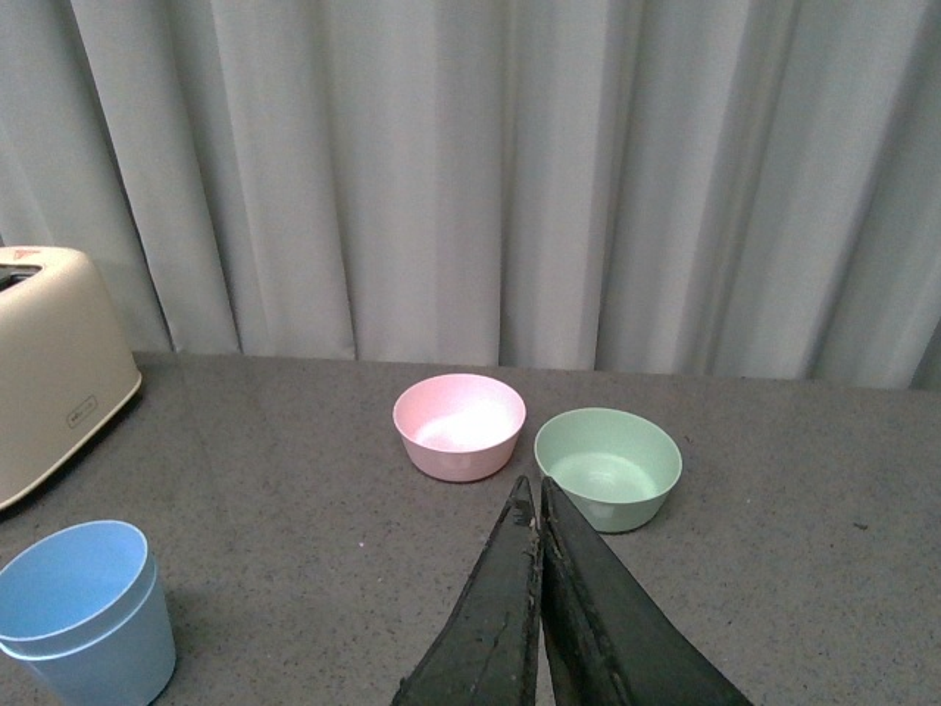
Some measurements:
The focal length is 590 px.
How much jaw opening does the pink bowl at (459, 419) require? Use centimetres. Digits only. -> 11.5
